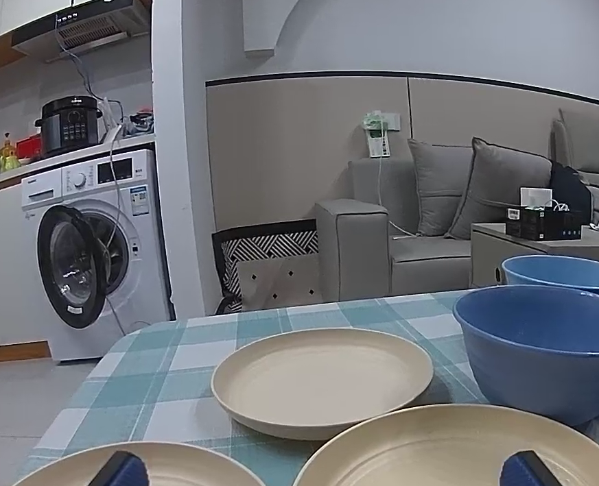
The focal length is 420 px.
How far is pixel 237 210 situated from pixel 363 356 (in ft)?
5.977

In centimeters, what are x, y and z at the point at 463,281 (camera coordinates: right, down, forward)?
(58.6, 12.3, 142.7)

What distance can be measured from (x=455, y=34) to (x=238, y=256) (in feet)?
5.763

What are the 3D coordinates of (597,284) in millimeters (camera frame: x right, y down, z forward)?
(373, 33, 432)

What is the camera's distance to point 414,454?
245mm

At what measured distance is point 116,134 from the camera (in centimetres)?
169.8

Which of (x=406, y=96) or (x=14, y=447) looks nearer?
(x=14, y=447)

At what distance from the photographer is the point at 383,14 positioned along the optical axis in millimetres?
2082

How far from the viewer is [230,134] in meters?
2.116

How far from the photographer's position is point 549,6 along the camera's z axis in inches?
82.09

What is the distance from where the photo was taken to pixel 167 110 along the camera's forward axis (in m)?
1.558

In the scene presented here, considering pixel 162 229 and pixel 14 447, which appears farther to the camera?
pixel 162 229

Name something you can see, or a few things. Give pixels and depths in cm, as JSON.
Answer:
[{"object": "checked tablecloth", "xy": [164, 370], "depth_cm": 44.0}, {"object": "washing machine", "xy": [95, 253], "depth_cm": 134.2}]

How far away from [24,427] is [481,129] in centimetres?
252.9

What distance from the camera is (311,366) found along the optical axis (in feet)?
1.341

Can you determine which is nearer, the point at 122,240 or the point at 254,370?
the point at 254,370

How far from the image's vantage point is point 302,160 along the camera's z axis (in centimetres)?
214.2

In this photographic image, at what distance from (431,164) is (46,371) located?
1.969 meters
